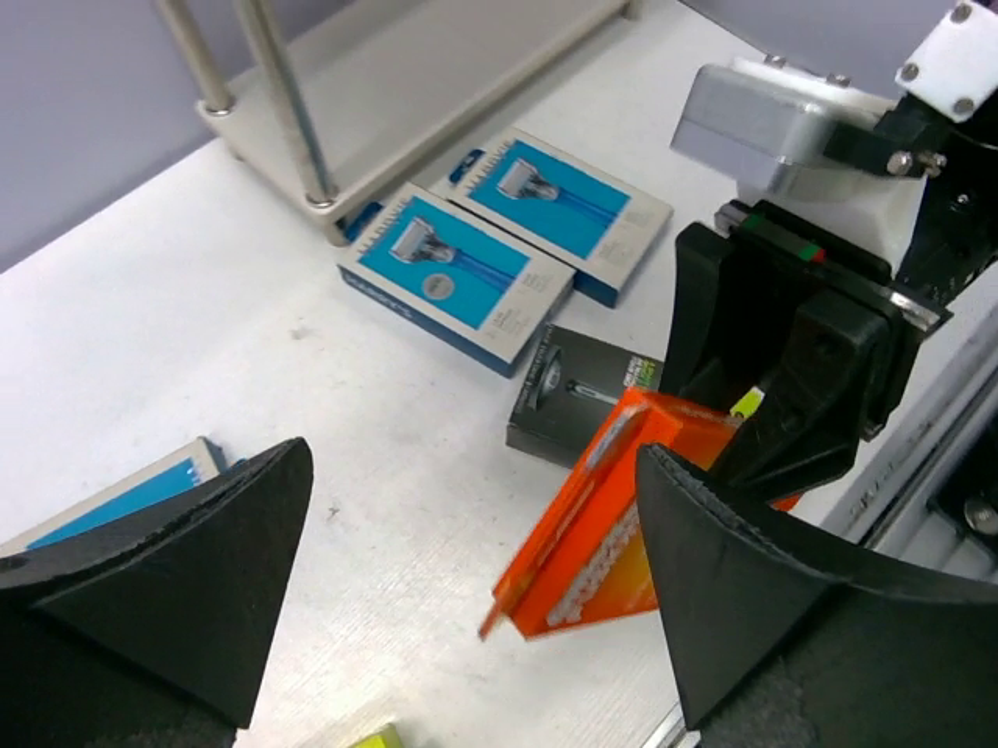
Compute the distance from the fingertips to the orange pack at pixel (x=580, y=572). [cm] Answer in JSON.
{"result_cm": 9.0}
